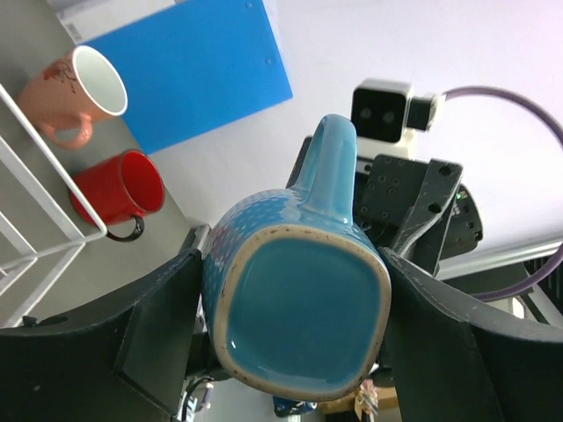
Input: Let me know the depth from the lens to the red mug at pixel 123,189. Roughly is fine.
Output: That's 42 centimeters.
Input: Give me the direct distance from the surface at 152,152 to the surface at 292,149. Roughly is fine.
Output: I'd say 26 centimeters.
